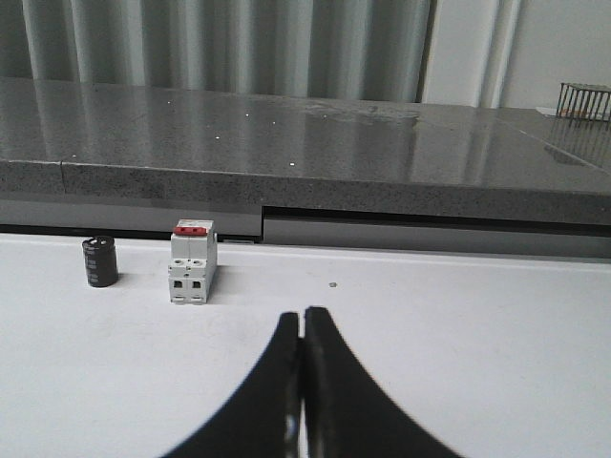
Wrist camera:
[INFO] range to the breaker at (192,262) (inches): 18.0
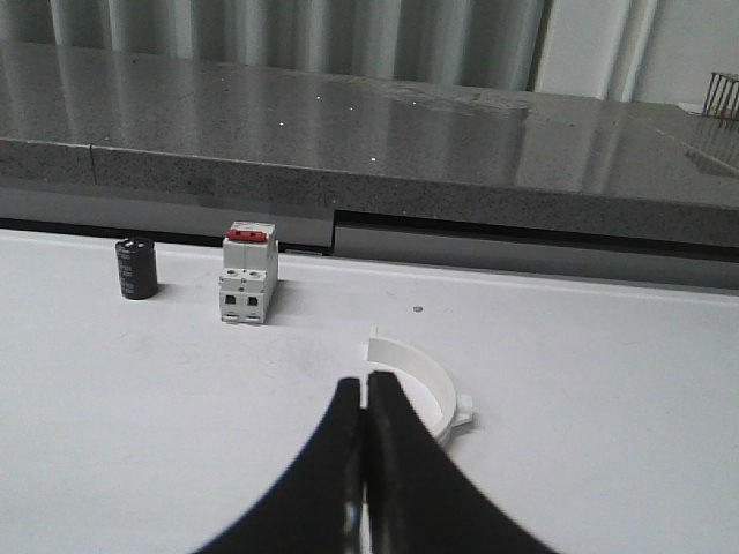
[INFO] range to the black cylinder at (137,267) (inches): 18.5
